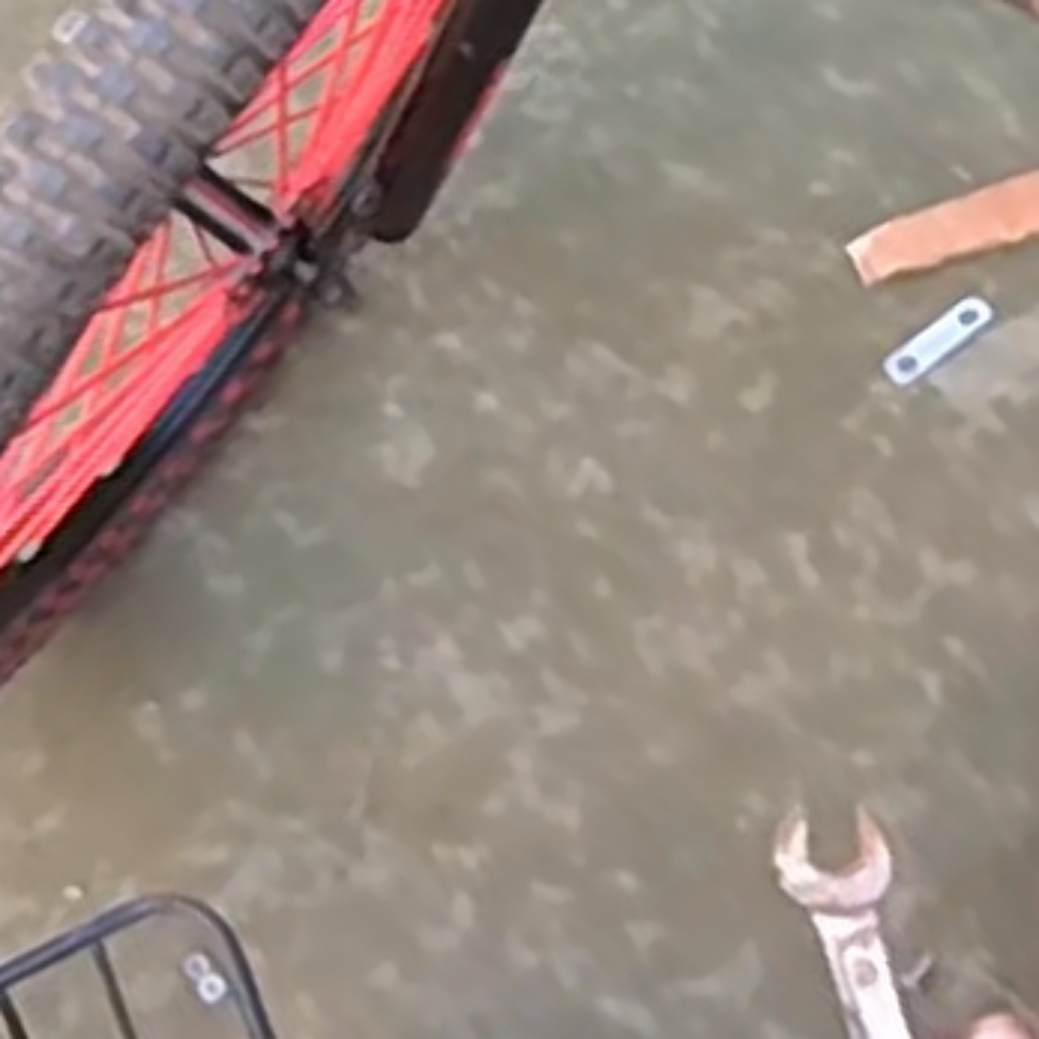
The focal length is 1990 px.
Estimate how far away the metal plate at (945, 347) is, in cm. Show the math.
Endpoints: (888, 381), (989, 303)
Real size ≈ 6.4 cm
Size in pixels = sqrt((989 - 888)^2 + (381 - 303)^2) = 128 px
Depth = focal length * real size / size in pixels = 1990 * 6.4 / 128 = 99.5 cm
